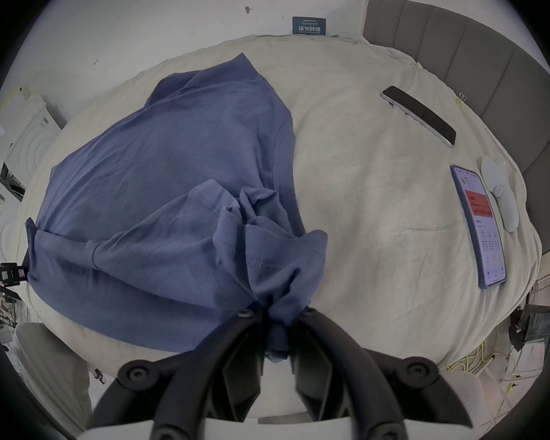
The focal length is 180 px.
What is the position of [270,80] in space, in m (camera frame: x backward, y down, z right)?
(-0.246, -0.236, -0.009)

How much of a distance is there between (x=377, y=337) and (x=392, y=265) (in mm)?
59

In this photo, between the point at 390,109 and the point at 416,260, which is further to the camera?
the point at 390,109

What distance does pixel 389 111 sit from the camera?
0.205m

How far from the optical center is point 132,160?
0.197 metres

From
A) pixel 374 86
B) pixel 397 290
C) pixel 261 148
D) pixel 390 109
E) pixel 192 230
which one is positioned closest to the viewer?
pixel 397 290

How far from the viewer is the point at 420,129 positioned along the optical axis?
0.622 ft

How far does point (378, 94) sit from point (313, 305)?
0.325 m

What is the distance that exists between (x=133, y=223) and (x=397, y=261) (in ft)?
0.868

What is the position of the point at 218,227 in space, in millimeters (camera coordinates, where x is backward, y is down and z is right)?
(-140, 6, -45)

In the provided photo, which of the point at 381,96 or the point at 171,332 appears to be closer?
the point at 171,332

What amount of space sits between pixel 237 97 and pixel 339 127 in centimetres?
14.5

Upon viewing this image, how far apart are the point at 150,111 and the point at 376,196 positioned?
36.5cm

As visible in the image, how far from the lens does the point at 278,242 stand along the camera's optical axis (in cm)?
13.1

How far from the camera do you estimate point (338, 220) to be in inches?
5.59

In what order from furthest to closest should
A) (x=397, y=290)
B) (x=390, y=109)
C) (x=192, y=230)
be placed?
(x=390, y=109), (x=192, y=230), (x=397, y=290)

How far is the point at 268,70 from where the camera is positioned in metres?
0.268

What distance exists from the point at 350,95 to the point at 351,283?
263mm

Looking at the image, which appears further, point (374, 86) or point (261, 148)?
point (374, 86)

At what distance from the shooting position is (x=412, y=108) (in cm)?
20.6

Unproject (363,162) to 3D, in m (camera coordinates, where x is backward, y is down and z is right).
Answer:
(-0.164, -0.059, 0.090)

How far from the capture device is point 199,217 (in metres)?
0.154

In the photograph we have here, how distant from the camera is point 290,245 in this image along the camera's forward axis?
0.130 meters
